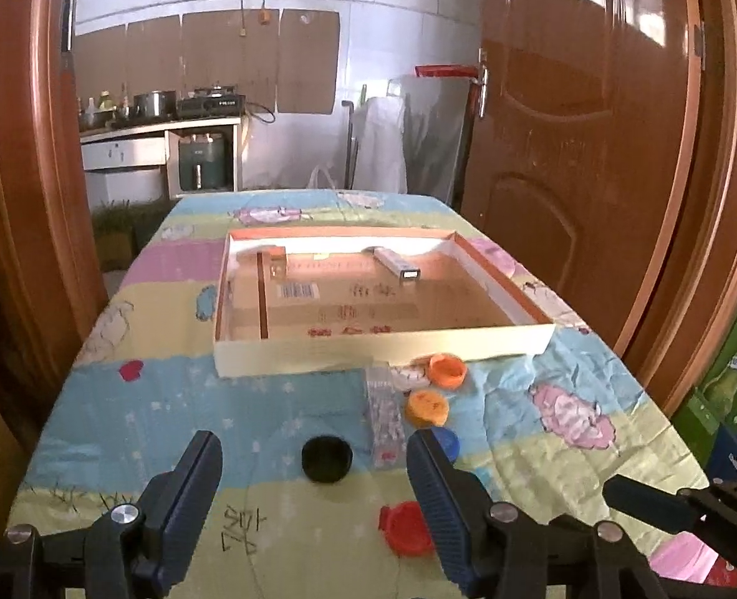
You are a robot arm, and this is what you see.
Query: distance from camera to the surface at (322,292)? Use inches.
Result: 14.8 in
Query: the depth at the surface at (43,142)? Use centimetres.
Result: 19.9 cm
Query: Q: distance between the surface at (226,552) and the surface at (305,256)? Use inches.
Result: 13.9 in
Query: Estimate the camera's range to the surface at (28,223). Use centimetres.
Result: 19.9 cm
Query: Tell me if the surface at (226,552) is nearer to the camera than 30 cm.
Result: yes
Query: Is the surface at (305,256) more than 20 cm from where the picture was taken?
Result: yes
